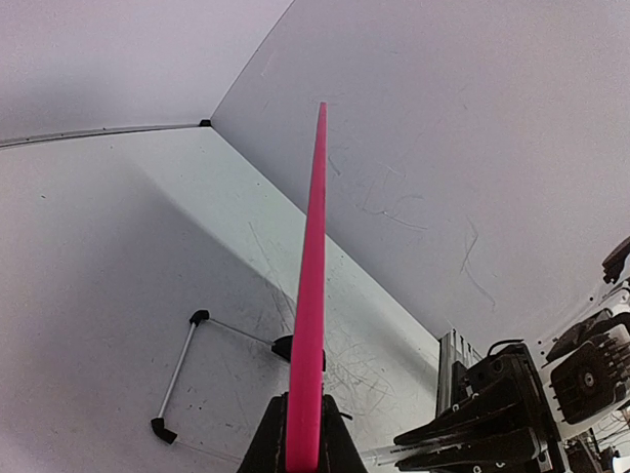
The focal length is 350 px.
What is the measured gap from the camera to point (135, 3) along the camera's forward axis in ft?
1.208

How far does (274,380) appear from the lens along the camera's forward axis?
1.228ft

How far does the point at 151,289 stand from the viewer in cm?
35.2

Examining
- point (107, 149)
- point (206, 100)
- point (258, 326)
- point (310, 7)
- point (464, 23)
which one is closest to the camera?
point (258, 326)

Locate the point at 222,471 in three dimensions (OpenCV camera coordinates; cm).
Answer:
(-8.1, 21.1, 25.7)

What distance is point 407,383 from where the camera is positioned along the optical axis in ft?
1.738

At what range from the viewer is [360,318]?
0.585 m

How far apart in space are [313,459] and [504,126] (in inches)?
27.05

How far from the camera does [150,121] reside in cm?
60.0

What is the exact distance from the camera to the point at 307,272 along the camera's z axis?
0.305 ft

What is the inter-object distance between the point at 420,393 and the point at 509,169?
0.447 metres

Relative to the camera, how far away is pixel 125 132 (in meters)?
0.534

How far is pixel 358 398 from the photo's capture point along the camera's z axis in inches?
17.15

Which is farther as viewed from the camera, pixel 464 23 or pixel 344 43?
pixel 344 43

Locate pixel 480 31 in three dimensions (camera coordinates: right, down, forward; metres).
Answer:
(0.325, -0.394, 0.544)

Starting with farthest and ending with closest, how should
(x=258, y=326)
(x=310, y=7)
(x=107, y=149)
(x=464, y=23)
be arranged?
(x=310, y=7) → (x=464, y=23) → (x=107, y=149) → (x=258, y=326)

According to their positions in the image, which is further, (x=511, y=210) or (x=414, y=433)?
(x=511, y=210)

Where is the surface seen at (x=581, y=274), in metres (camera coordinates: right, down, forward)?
(0.572, 0.084, 0.597)

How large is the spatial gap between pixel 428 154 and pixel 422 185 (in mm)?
63

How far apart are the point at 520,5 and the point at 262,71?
57.0 cm

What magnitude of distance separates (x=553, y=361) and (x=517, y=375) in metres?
0.027

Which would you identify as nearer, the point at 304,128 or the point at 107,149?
the point at 107,149

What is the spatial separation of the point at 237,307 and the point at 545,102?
65.6cm
